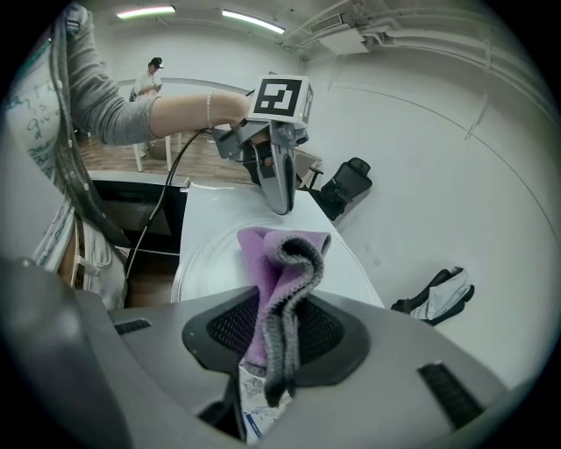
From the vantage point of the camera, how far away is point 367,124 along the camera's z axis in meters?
1.439

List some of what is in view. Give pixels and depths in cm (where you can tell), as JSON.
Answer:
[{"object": "person", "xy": [151, 78]}, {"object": "plate", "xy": [206, 264], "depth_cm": 12.6}]

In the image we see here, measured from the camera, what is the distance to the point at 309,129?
2.556 metres

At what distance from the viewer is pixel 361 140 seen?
5.150 ft

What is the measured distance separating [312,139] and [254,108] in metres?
2.954

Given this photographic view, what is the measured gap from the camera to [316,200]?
1.716m

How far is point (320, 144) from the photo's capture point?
7.599ft

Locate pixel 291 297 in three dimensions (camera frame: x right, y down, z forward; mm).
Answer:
(7, 51, 82)

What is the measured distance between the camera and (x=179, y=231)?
0.279 metres

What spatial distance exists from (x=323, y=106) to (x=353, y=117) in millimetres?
957

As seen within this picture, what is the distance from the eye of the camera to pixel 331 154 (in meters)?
2.091

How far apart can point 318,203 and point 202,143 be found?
2945 mm

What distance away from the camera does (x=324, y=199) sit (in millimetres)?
1743

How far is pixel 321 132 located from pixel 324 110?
20.76 inches

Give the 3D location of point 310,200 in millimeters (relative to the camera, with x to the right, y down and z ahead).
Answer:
(71, -54, 311)

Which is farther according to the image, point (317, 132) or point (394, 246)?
point (317, 132)

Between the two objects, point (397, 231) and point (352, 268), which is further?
point (397, 231)

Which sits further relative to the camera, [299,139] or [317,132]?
[317,132]
